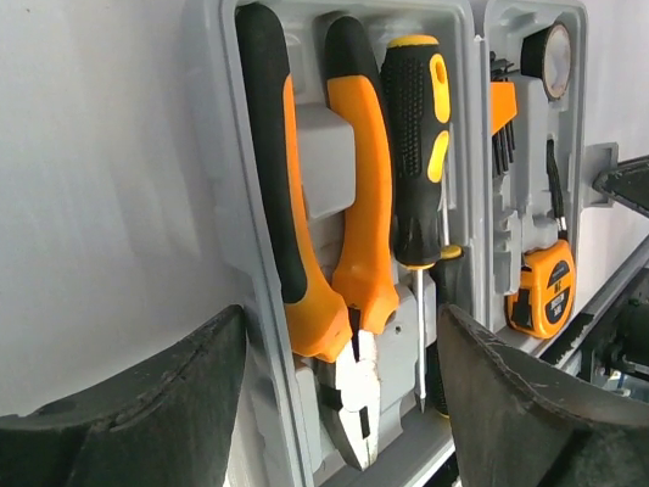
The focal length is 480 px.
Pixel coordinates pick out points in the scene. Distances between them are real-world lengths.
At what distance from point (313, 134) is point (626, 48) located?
392 millimetres

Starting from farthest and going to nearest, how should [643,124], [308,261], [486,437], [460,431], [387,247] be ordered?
[643,124]
[387,247]
[308,261]
[460,431]
[486,437]

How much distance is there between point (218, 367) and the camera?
11.7 cm

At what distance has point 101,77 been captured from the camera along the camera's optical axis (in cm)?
12.2

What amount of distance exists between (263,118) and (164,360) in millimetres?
67

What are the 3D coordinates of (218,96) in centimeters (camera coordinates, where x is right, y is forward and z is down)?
(-2.6, 11.8, -3.6)

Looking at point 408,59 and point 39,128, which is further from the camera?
point 408,59

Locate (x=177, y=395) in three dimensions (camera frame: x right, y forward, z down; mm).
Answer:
(-28, 89, 29)

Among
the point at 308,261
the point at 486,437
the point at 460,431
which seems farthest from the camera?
the point at 308,261

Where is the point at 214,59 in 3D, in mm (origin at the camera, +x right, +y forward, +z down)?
(-26, 116, -44)

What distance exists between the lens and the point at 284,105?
0.131 m

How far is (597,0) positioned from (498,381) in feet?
1.194

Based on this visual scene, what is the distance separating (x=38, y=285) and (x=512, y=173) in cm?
22.0

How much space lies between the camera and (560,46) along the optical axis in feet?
0.843

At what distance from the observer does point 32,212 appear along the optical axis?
116 millimetres

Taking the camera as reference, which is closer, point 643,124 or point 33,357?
point 33,357

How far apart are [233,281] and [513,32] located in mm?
191

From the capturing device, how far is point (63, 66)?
11.6 cm

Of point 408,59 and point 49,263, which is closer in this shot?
point 49,263

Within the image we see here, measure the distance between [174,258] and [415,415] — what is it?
0.139 metres

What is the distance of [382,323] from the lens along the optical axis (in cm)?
17.1

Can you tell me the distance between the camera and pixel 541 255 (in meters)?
0.266

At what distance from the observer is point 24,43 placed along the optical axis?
0.363ft
